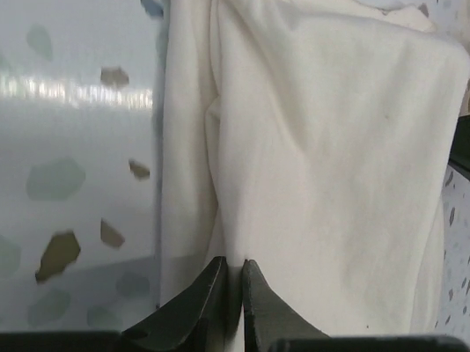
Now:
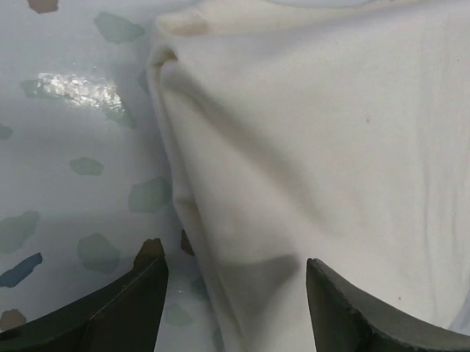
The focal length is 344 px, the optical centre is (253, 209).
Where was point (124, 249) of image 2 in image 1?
[26, 246]
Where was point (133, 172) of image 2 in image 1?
[30, 152]
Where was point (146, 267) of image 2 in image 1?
on the gripper
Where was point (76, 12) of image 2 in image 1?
out of view
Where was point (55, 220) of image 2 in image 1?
out of view
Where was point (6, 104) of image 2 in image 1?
out of view
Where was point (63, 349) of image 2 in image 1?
on the gripper
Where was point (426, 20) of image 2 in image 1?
out of view
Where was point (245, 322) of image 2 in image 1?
hidden
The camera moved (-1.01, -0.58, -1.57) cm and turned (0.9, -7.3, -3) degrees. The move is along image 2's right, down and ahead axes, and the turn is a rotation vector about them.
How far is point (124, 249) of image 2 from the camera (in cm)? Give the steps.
In image 1: (26, 246)
Lens distortion: small
Without the rotation = (26, 246) rotated by (-0.9, 7.3, 3) degrees = (82, 239)
Parallax in x = 82 - 124 = -42 px
Pixels from centre = 82 - 253 = -171 px
Depth = (focal length * move right - pixels from centre * move ahead) / parallax = (344 * (-1.01) - (-171) * (-1.57)) / (-42) = (-347.44 - 268.47) / (-42) = -615.91 / (-42) = 14.7 cm
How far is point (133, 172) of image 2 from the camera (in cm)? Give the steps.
In image 1: (30, 152)
Lens distortion: small
Without the rotation = (30, 152) rotated by (-0.9, 7.3, 3) degrees = (91, 152)
Parallax in x = 91 - 133 = -42 px
Pixels from centre = 91 - 253 = -162 px
Depth = (focal length * move right - pixels from centre * move ahead) / parallax = (344 * (-1.01) - (-162) * (-1.57)) / (-42) = (-347.44 - 254.34) / (-42) = -601.78 / (-42) = 14.3 cm
